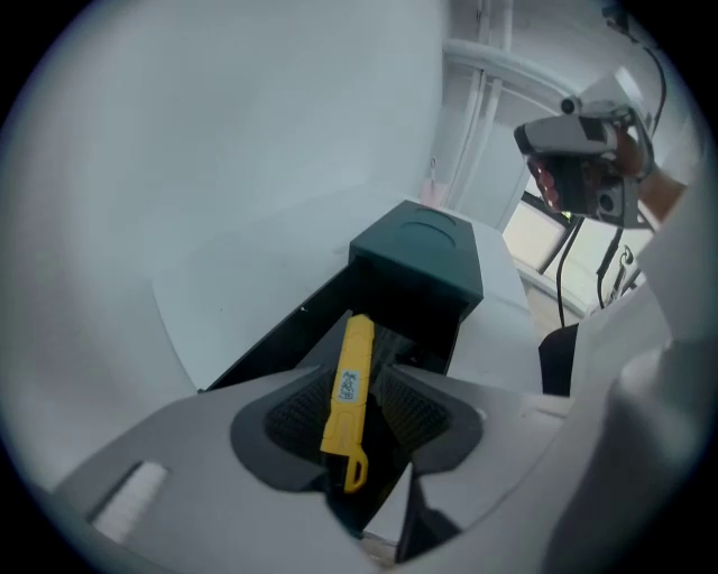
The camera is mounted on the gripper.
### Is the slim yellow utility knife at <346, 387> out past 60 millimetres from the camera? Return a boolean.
True

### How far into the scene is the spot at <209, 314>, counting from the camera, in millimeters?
143 millimetres.

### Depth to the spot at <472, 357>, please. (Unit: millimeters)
156 millimetres.

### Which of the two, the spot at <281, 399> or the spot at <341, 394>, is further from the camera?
The spot at <341, 394>.

